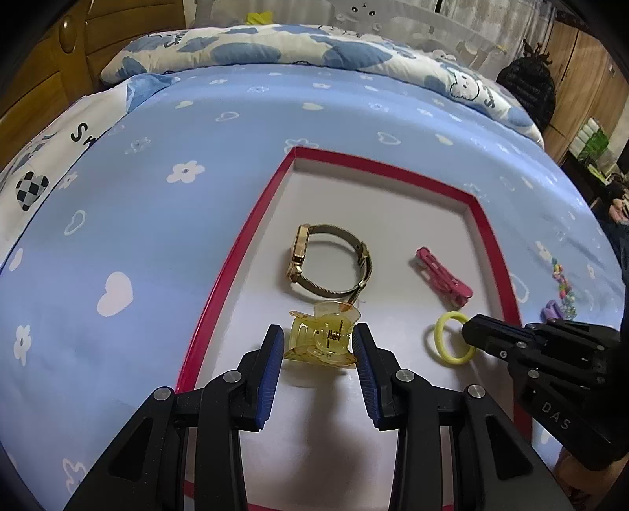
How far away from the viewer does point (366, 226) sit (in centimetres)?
20.6

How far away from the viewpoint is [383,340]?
14.9cm

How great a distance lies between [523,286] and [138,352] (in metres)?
0.354

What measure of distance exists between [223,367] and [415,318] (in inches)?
5.14

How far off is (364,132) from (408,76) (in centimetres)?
60.2

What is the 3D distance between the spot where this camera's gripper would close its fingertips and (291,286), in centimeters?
4.4

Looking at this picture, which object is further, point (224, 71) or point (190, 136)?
point (224, 71)

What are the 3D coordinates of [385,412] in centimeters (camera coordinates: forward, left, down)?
(6.4, -2.1, 4.5)

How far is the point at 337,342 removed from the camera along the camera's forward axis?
0.117m

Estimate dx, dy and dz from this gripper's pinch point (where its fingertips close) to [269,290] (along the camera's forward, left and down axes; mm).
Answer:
(29, 32, -21)

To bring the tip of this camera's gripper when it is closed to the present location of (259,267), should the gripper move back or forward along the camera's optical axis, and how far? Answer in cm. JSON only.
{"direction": "forward", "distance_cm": 3.7}

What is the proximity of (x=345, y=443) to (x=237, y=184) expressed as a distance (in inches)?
9.02

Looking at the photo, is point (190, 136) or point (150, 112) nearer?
point (190, 136)

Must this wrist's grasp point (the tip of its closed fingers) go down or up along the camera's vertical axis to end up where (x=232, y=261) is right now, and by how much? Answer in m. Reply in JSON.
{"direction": "up", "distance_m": 0.040}

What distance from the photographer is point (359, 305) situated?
16.2cm

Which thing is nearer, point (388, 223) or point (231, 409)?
point (231, 409)

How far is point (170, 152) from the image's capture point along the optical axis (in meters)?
0.241

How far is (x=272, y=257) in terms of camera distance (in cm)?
17.4

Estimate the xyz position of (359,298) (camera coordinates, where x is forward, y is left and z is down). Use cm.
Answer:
(16.5, -2.9, 2.0)

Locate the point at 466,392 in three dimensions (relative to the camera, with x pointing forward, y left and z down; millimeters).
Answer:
(64, -51, 42)

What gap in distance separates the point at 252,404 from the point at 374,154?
0.978ft

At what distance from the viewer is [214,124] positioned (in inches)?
11.25

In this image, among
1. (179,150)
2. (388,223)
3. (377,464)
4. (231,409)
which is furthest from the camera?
(179,150)

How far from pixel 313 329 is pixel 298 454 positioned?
71 millimetres

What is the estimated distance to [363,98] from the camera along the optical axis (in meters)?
0.413

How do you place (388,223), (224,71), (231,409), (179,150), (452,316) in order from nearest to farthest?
(231,409) → (452,316) → (388,223) → (179,150) → (224,71)

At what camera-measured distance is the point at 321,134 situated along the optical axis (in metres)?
0.291
